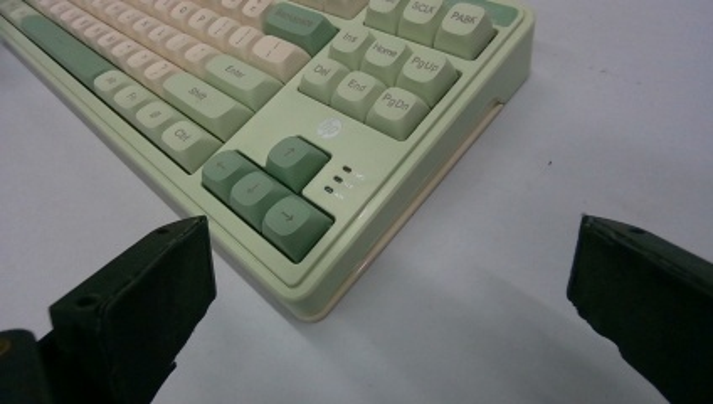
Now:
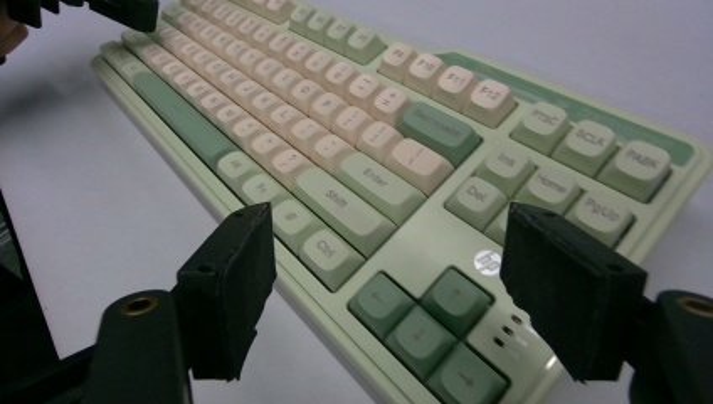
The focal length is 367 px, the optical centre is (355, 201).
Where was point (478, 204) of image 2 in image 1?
[321, 79]
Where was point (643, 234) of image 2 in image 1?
[466, 85]
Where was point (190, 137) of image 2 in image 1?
[71, 64]
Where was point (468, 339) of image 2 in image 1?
[303, 191]
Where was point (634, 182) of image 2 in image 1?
[458, 40]
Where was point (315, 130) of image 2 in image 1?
[186, 42]
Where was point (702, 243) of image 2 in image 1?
[540, 105]
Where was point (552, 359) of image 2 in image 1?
[373, 194]
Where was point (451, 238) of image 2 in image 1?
[299, 113]
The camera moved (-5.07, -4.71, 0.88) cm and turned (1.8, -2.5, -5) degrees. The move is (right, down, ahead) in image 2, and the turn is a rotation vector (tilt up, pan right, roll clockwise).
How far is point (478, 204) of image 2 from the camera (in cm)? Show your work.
In image 1: (321, 79)
Lens distortion: small
With the camera's turn undone = (321, 79) rotated by (-1.8, 2.5, 5) degrees = (347, 90)
Parallax in x = 347 - 478 = -131 px
Pixels from centre = 347 - 355 = -8 px
Depth = (focal length × move right - pixels from centre × move ahead) / parallax = (367 × (-5.07) - (-8) × 0.88) / (-131) = (-1860.69 - (-7.04)) / (-131) = -1853.65 / (-131) = 14.2 cm
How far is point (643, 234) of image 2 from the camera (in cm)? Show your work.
In image 1: (466, 85)
Lens distortion: small
With the camera's turn undone = (466, 85) rotated by (-1.8, 2.5, 5) degrees = (492, 107)
Parallax in x = 492 - 643 = -151 px
Pixels from centre = 492 - 355 = 137 px
Depth = (focal length × move right - pixels from centre × move ahead) / parallax = (367 × (-5.07) - 137 × 0.88) / (-151) = (-1860.69 - 120.56) / (-151) = -1981.25 / (-151) = 13.1 cm
